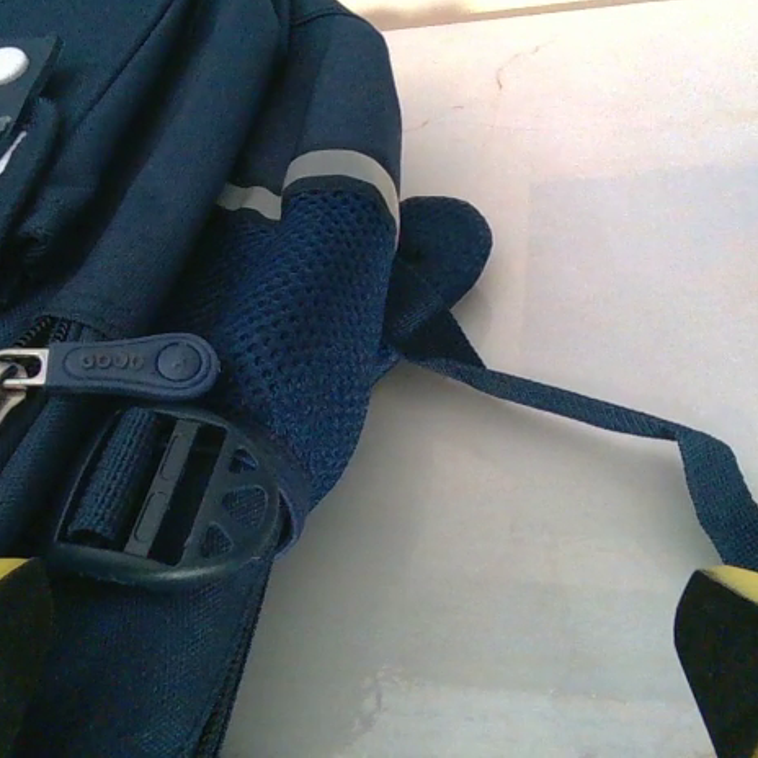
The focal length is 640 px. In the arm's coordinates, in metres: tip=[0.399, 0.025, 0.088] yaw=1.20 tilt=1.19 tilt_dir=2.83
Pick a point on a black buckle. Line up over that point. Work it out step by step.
Black buckle: pixel (160, 505)
Where the gripper would land: (408, 717)
Offset right in the picture: about -0.034 m
Offset up in the picture: about 0.017 m
Picture right, in the arm's axes = (cos(yaw), sin(yaw)) = (cos(1.20), sin(1.20)) = (0.362, 0.932)
Picture up, in the arm's axes = (-sin(yaw), cos(yaw)) = (-0.932, 0.362)
Move = offset right * picture right + offset up * picture up = -0.034 * (0.362, 0.932) + 0.017 * (-0.932, 0.362) = (-0.028, -0.026) m
Target = tip + move = (0.399, 0.025) + (-0.028, -0.026) = (0.371, -0.001) m
Length of the move = sqrt((-0.028)^2 + (-0.026)^2) = 0.038 m
Lined up before the move (within 0.02 m)? 0.038 >= 0.02, so no
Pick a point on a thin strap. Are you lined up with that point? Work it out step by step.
Thin strap: pixel (601, 409)
Where the gripper would land: (408, 717)
Offset right in the picture: about 0.061 m
Offset up in the picture: about 0.076 m
Picture right, in the arm's axes = (cos(yaw), sin(yaw)) = (cos(1.20), sin(1.20)) = (0.362, 0.932)
Picture up, in the arm's axes = (-sin(yaw), cos(yaw)) = (-0.932, 0.362)
Move = offset right * picture right + offset up * picture up = 0.061 * (0.362, 0.932) + 0.076 * (-0.932, 0.362) = (-0.049, 0.084) m
Target = tip + move = (0.399, 0.025) + (-0.049, 0.084) = (0.350, 0.109) m
Length of the move = sqrt((-0.049)^2 + 0.084^2) = 0.097 m
Lined up (within 0.02 m)? 0.097 >= 0.02, so no
